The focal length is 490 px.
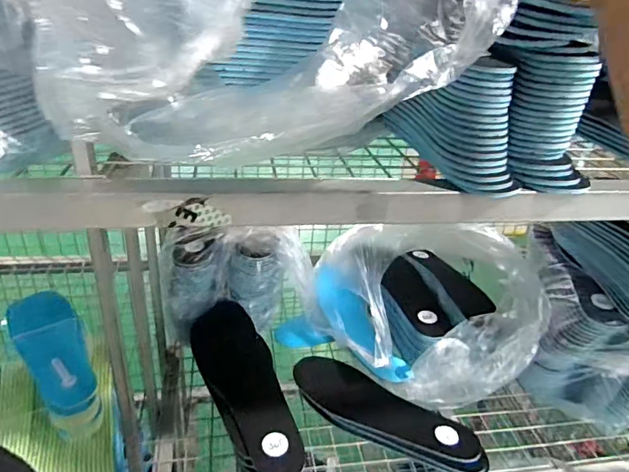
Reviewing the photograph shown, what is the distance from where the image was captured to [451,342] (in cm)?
63.4

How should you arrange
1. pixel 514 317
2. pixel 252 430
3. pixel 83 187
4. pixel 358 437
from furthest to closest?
pixel 514 317
pixel 358 437
pixel 252 430
pixel 83 187

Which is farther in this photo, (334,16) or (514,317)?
(514,317)

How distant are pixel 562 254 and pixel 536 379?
184mm

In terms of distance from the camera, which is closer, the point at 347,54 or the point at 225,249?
the point at 347,54

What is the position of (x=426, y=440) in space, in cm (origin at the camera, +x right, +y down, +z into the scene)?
(13.9, 25.2, 60.0)

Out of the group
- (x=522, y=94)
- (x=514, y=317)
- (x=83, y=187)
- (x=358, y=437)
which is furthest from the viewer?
(x=514, y=317)

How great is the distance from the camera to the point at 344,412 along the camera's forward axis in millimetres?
632

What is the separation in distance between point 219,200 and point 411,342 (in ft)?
1.56

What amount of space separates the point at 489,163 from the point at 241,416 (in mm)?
387

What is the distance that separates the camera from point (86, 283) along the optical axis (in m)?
0.93

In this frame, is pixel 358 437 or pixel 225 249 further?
pixel 225 249

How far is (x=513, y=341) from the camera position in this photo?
0.64 metres

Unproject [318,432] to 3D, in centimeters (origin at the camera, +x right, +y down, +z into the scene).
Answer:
(0.6, 25.0, 61.7)

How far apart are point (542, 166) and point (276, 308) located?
46.0 centimetres

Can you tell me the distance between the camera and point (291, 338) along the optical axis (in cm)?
74.2

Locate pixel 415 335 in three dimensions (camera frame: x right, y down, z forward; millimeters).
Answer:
(145, 143, 700)

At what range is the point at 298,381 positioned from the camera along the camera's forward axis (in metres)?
0.66

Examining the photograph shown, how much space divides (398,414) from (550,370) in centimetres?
20.4

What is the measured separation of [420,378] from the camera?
0.66m

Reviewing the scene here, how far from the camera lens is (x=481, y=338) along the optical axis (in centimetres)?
66.7

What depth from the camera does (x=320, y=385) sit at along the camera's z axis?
658 millimetres

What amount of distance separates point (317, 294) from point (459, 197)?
447 millimetres
